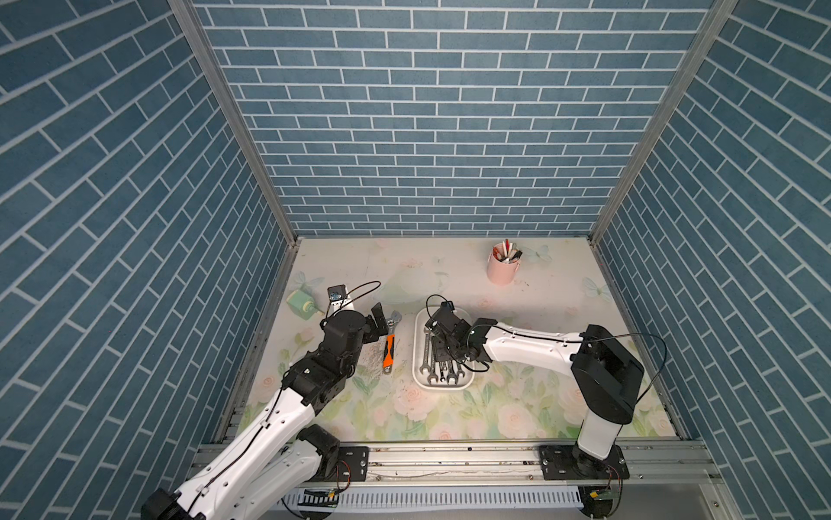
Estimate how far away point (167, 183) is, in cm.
67.6
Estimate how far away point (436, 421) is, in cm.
82.0
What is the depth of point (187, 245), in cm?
72.8
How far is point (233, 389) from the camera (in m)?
0.908
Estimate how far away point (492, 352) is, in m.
0.610
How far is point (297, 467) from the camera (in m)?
0.585
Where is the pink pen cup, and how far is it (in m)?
(500, 271), 1.036 m
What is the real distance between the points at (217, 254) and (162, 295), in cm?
19.6
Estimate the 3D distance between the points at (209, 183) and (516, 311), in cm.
93.8
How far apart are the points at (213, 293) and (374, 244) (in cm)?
54.6
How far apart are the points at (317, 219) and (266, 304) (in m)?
0.356
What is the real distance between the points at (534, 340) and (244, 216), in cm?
89.2
